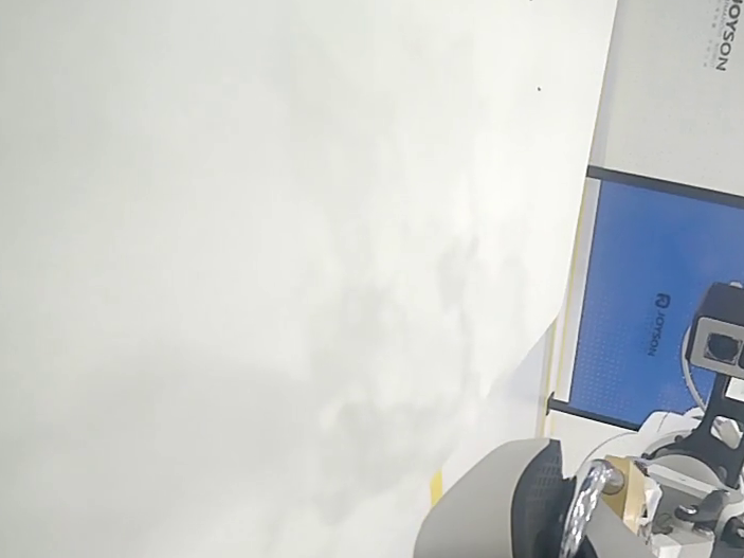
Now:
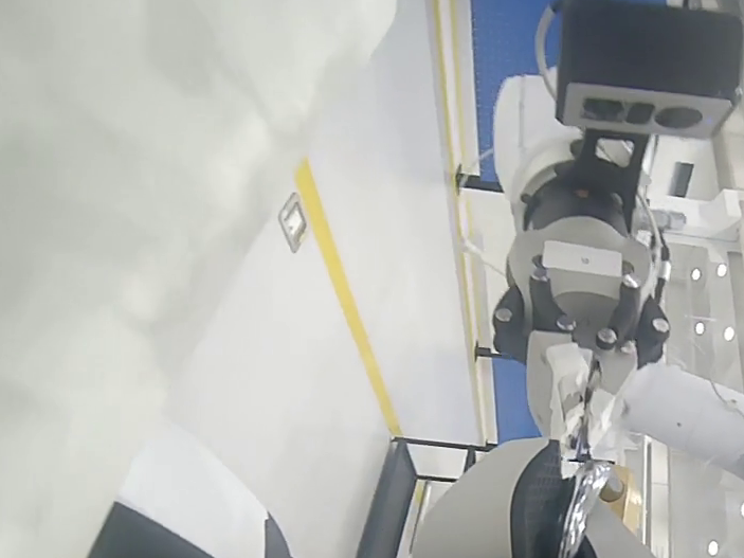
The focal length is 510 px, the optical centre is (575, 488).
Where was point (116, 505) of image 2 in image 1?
out of view
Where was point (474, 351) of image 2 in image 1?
hidden
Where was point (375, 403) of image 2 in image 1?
out of view
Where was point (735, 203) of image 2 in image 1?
out of view
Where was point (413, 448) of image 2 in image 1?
out of view
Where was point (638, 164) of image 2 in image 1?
out of view
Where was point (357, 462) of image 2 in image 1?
out of view
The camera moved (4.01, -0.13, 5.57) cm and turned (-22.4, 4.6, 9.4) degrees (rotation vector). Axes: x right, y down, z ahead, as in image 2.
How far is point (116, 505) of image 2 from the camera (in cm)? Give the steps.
Match in image 1: out of view, so can't triangulate
Estimated depth: about 52.7 cm
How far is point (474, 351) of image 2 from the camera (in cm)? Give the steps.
Match in image 1: hidden, so can't triangulate
Estimated depth: about 405.7 cm
